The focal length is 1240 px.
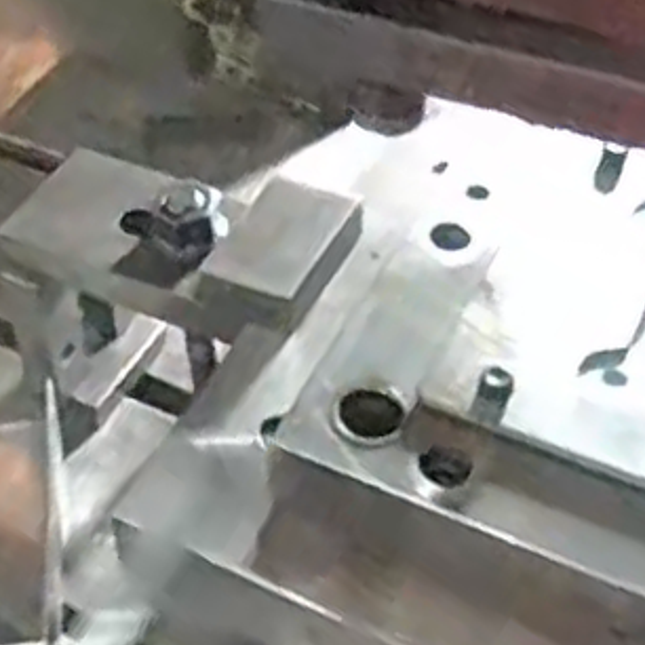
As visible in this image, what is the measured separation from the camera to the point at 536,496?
1.552 ft

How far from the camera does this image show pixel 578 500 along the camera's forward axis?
0.47 metres

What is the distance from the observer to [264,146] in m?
0.92

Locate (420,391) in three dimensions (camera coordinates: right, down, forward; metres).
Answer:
(0.038, 0.027, 0.505)

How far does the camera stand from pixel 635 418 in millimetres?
494

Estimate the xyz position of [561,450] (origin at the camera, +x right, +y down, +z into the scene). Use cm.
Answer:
(8.9, 4.7, 48.6)

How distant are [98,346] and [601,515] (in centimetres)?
37.2

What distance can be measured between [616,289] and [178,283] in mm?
209

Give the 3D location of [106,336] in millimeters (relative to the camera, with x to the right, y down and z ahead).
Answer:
(-132, 8, 751)

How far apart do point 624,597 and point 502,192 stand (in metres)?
0.20

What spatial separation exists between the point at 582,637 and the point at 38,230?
34.0cm

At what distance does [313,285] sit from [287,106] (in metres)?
0.36

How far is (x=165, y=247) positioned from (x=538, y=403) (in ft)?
0.71

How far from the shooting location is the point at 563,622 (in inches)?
18.64

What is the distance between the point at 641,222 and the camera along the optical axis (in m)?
0.57

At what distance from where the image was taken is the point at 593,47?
33.1 cm

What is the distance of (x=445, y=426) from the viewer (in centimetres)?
49.3

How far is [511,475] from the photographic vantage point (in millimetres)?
479
